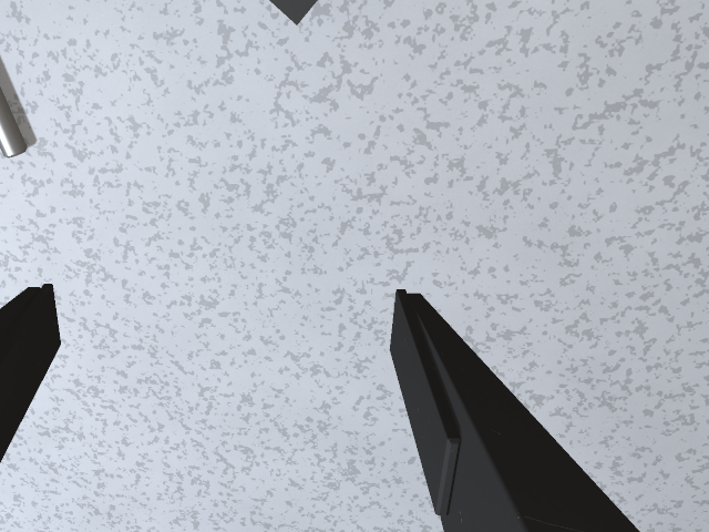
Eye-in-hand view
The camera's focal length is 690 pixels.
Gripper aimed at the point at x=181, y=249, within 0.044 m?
no
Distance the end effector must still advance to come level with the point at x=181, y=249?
Close to 16.4 cm.
